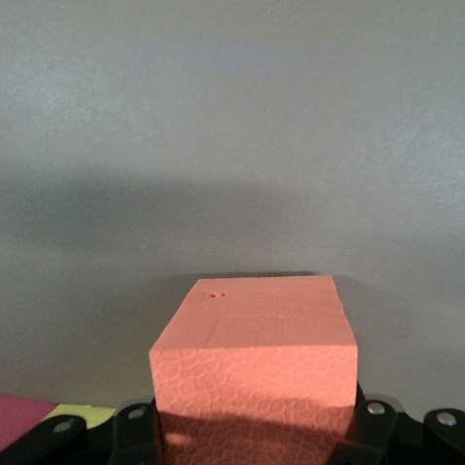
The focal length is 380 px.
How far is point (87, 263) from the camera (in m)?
0.175
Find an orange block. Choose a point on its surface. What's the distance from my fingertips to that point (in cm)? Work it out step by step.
Where the fingertips would meet: pixel (265, 370), depth ≈ 16.4 cm
Orange block: pixel (254, 357), depth ≈ 10.4 cm
Forward = object depth − fingertip depth = 10.4 − 16.4 = -6.0 cm
Right of the fingertips ≈ 0.1 cm
Down from the fingertips ≈ -2.5 cm
Straight-line distance = √(forward² + right² + down²) = √((-6.0)² + 0.1² + (-2.5)²) = 6.5 cm
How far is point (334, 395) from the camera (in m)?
0.108
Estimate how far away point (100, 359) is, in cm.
18.1
